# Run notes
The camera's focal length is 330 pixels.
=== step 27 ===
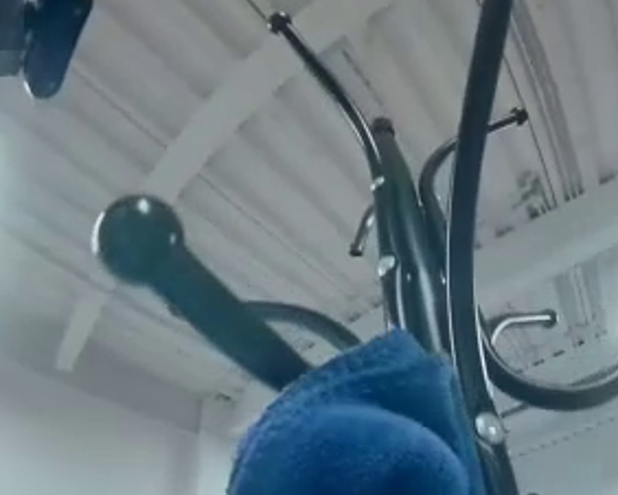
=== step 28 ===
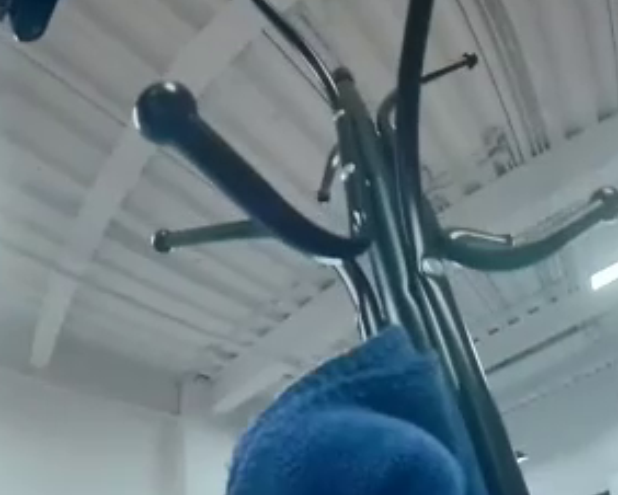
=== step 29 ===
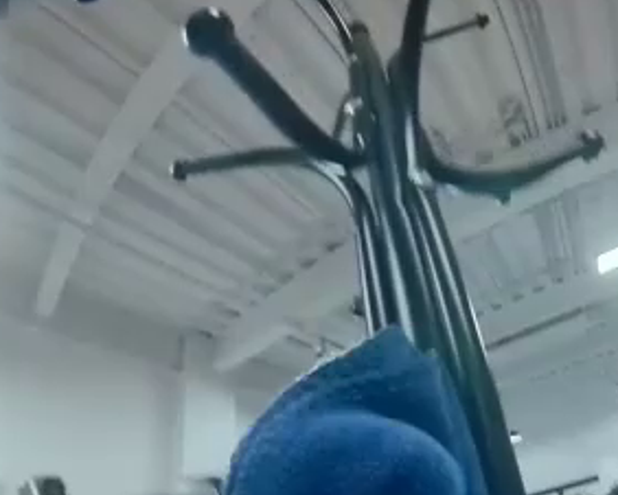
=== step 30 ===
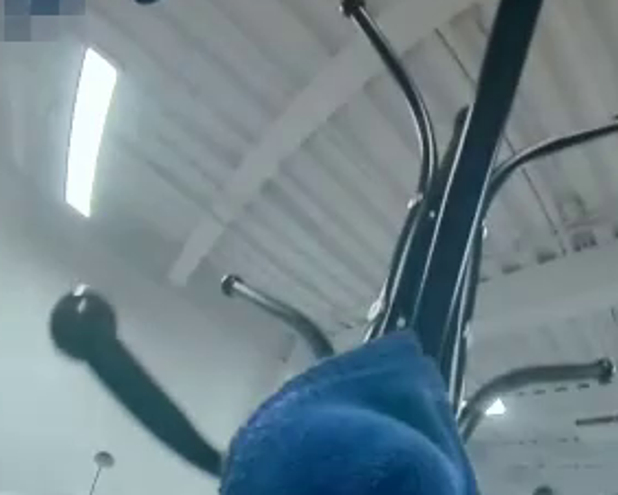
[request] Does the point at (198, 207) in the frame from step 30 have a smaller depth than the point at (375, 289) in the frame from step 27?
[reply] no
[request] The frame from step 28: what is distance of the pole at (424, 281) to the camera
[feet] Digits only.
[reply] 0.5
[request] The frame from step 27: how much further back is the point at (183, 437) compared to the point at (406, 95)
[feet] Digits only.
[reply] 4.4
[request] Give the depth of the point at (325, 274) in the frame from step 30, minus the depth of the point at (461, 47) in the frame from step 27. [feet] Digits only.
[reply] 4.7
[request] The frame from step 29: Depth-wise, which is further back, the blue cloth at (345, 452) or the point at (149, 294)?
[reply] point at (149, 294)
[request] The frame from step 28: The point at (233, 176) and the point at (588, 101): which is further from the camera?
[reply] point at (588, 101)
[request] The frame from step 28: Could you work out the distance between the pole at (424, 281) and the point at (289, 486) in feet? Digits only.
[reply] 0.3
